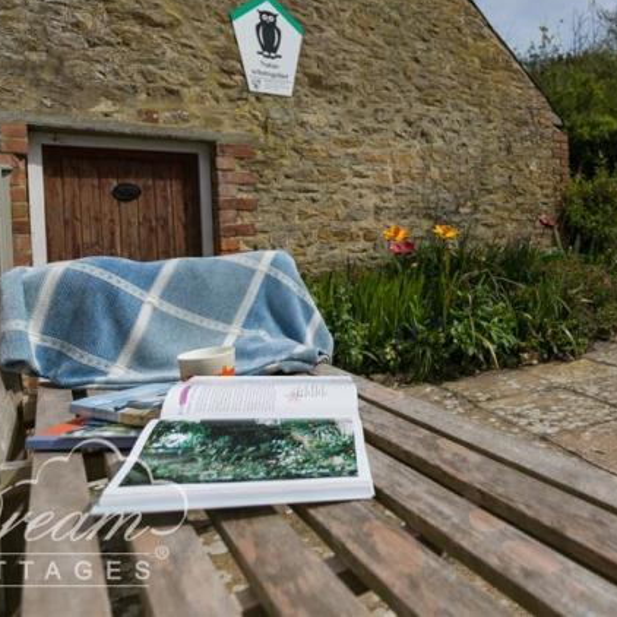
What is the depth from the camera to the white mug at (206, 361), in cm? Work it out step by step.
Edges: (177, 365), (235, 359)
Physical size across the view ≈ 16.0 cm
Apparent size = √((235 - 177)² + (365 - 359)²) = 58 px
Focal length ≈ 560 px
Distance from the camera = focal length · physical size / apparent size = 560 · 16.0 / 58 = 154.5 cm
